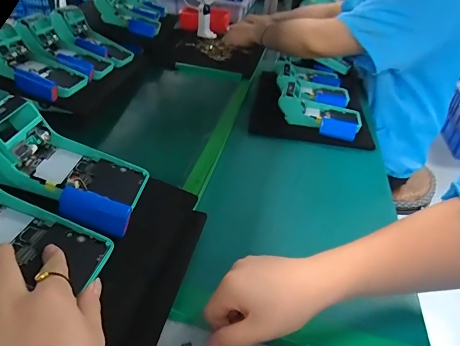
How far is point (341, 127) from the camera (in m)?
0.636
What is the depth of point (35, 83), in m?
0.549
